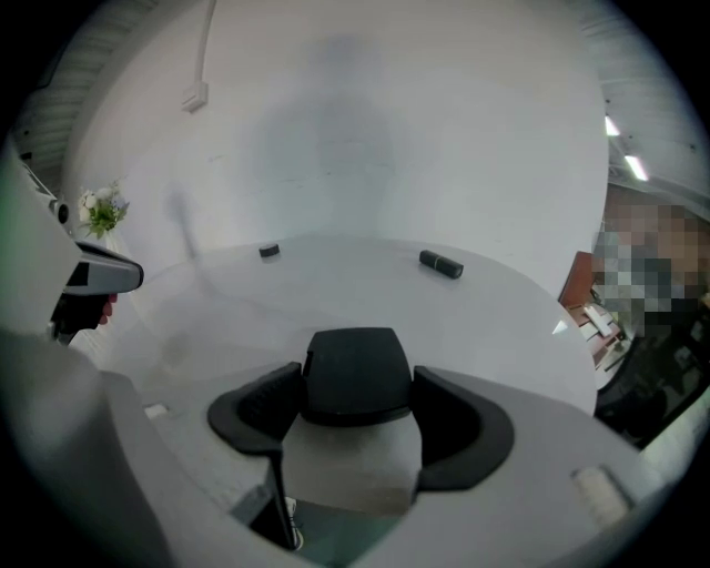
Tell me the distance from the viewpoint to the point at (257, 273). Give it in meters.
0.295 meters
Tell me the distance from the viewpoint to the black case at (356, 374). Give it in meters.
0.102 meters
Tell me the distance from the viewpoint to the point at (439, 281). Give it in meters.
0.229 meters
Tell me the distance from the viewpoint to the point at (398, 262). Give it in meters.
0.294 meters
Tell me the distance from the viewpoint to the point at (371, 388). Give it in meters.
0.096 meters
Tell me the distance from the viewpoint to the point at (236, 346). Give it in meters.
0.143 meters
